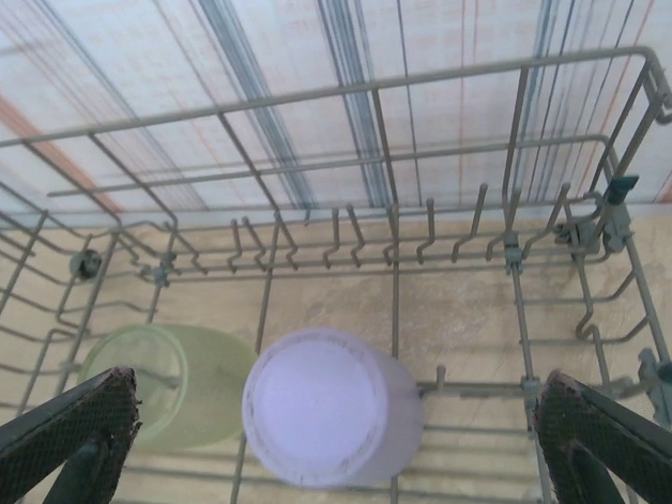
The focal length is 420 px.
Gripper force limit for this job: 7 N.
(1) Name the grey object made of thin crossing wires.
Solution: A wire dish rack.
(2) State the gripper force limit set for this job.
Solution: The gripper force limit is 7 N.
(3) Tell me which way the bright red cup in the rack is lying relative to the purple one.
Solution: There is no bright red cup; the one beside the purple cup is pale green.
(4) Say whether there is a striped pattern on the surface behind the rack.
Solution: Yes, there is.
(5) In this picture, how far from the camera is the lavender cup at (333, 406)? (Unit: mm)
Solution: Estimated at 164 millimetres.
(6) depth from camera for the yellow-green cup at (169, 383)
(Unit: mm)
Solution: Around 205 millimetres.
